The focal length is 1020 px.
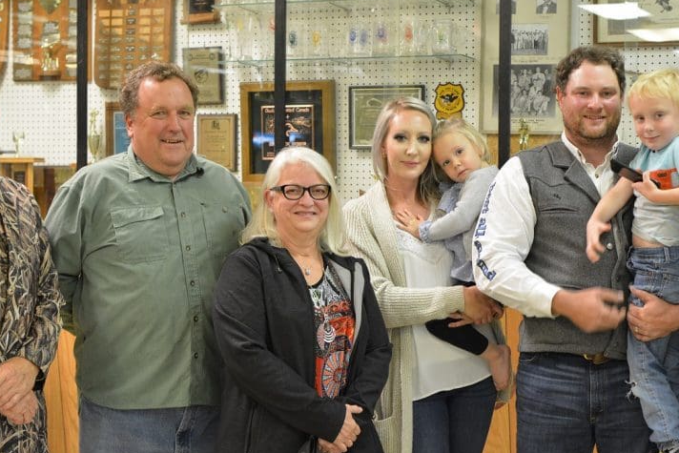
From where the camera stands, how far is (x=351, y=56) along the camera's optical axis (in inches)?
172

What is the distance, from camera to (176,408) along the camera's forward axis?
9.00 feet

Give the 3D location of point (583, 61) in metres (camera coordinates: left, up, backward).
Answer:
(-0.66, 0.45, -2.76)

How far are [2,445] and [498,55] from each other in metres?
2.40

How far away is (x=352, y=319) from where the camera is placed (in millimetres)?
2695

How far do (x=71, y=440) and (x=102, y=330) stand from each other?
6.94ft

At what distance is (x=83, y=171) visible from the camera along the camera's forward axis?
9.32 feet

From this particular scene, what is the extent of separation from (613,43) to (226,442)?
90.0 inches

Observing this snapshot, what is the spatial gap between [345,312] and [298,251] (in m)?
0.21

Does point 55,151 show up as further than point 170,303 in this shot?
Yes

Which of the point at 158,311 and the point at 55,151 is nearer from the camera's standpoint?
the point at 158,311

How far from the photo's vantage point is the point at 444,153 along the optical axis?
3067 mm

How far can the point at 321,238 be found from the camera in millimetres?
2790

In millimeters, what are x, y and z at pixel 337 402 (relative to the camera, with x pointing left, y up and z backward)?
(6, -445, -2570)

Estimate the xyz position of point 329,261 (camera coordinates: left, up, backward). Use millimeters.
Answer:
(27, -95, -2757)

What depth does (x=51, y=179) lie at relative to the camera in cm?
475

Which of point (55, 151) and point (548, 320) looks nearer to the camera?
point (548, 320)

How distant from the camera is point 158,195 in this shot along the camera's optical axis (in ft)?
9.19

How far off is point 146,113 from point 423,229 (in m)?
0.85

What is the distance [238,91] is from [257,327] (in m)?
2.14

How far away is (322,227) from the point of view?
278cm
